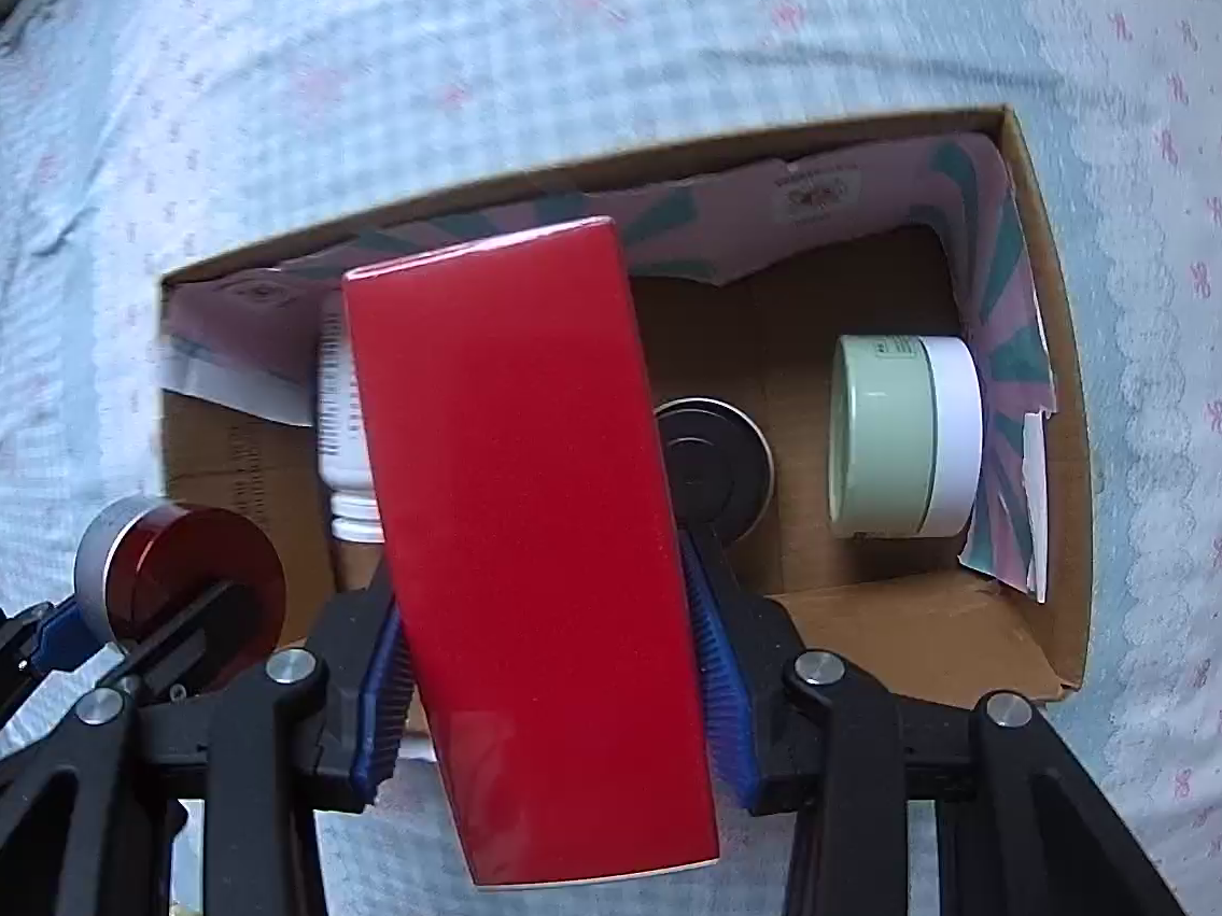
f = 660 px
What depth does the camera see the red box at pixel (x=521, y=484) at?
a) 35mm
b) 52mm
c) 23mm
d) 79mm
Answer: d
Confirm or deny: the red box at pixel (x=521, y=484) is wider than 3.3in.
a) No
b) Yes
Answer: a
